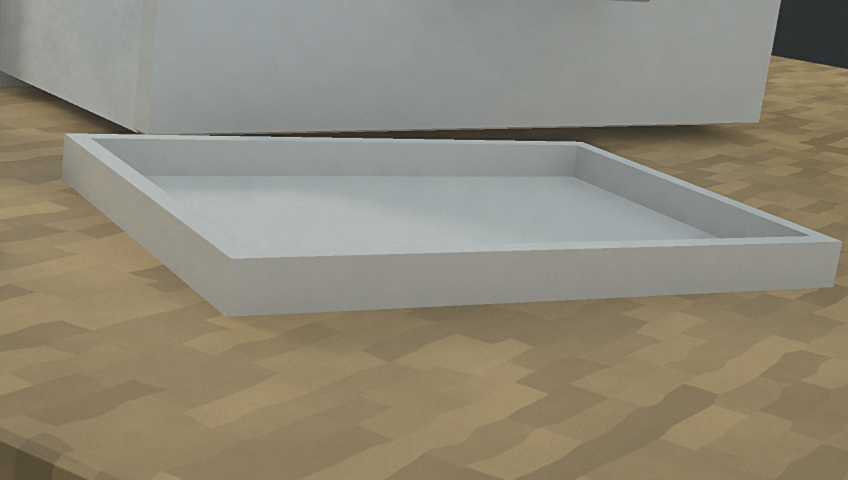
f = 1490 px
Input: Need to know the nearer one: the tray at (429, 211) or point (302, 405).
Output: point (302, 405)
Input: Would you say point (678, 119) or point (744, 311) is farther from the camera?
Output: point (678, 119)
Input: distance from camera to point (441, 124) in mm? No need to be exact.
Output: about 702 mm
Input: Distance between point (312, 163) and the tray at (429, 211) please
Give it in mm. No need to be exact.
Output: about 61 mm
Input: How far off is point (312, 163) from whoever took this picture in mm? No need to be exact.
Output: about 601 mm
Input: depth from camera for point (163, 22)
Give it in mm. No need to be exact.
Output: about 597 mm
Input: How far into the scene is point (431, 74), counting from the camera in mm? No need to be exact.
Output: about 690 mm
